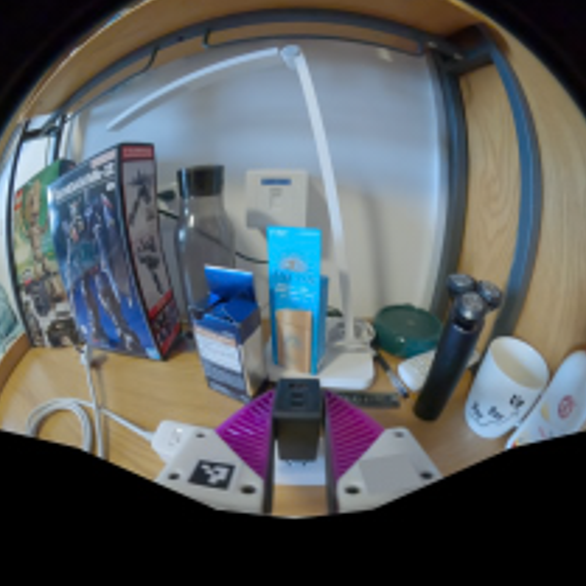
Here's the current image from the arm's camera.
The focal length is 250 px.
Prompt: Length of the straight line joining the surface at (385, 349) and the surface at (273, 318)? Roughly is fine.
Response: Just about 7 inches.

Prompt: How far does the camera sit from the surface at (430, 180)? Roughly is fine.
Response: Close to 14 inches.

Prompt: Which sits closer to the camera, the surface at (385, 349) or the surface at (278, 326), in this frame?
Response: The surface at (278, 326) is closer to the camera.

Prompt: Camera distance of the surface at (273, 318)? Roughly is fine.
Response: Roughly 10 inches.

Prompt: How much further from the camera does the surface at (116, 318) appear to be than the surface at (127, 407)? Roughly is fine.
Response: About 2 inches.

